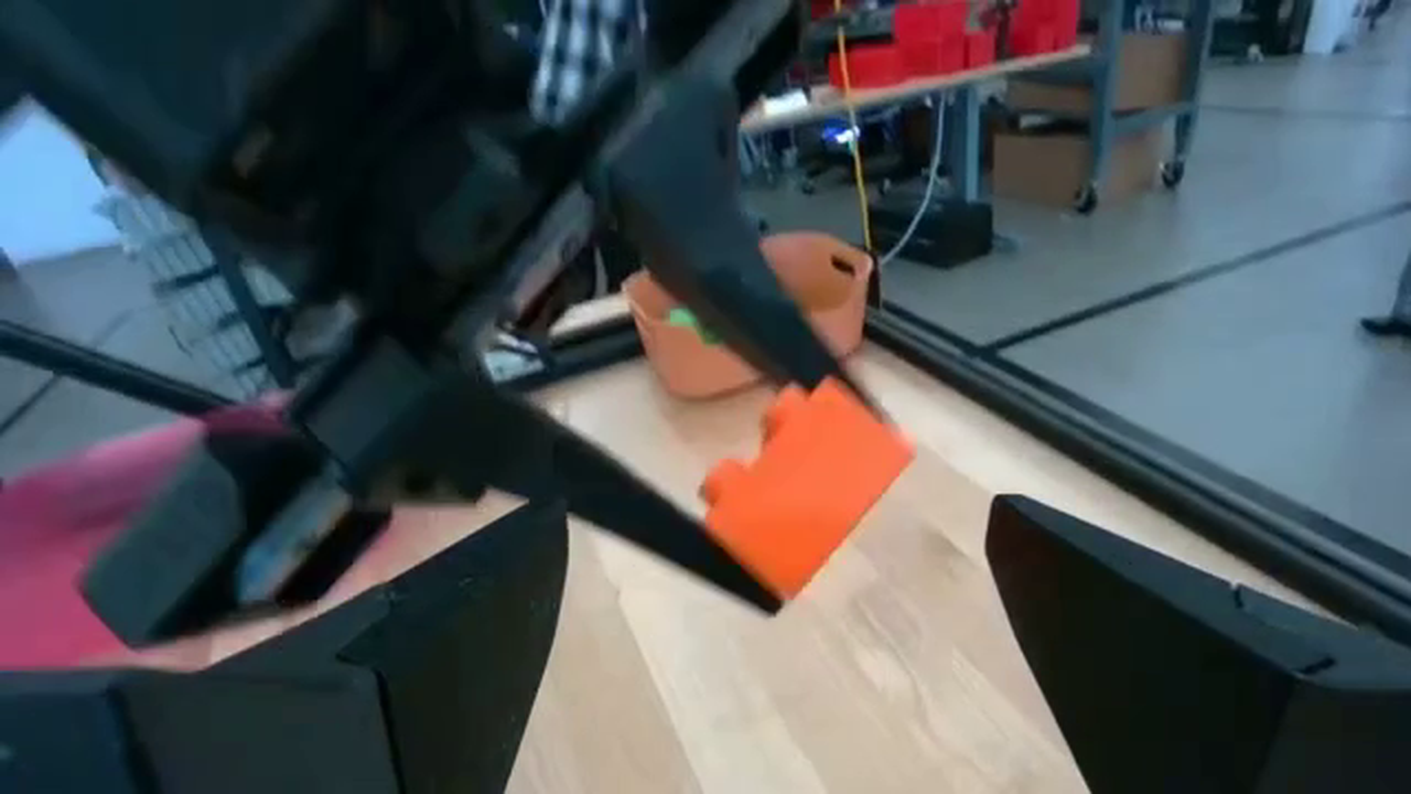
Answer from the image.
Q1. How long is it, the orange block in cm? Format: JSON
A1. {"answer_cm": 3.7}

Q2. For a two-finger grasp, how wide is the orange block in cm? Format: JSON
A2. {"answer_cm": 2.2}

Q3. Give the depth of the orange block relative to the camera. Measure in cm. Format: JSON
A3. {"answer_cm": 13.0}

